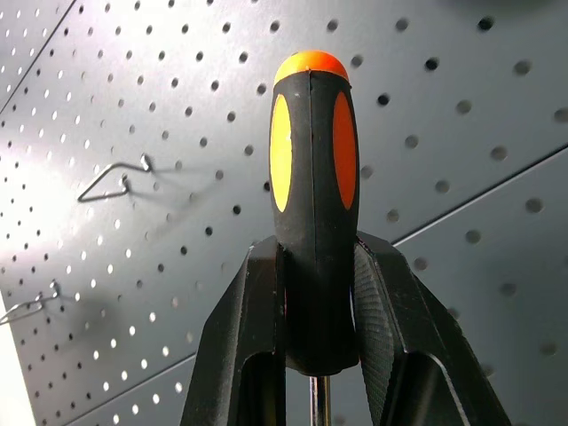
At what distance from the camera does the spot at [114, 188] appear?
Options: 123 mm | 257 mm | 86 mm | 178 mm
257 mm
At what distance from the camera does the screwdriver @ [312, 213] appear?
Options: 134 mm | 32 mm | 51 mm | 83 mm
83 mm
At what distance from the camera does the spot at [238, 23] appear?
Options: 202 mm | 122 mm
202 mm
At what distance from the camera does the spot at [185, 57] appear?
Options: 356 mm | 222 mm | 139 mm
222 mm
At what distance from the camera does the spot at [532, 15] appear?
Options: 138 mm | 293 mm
138 mm
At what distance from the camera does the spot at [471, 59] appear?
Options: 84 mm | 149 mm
149 mm
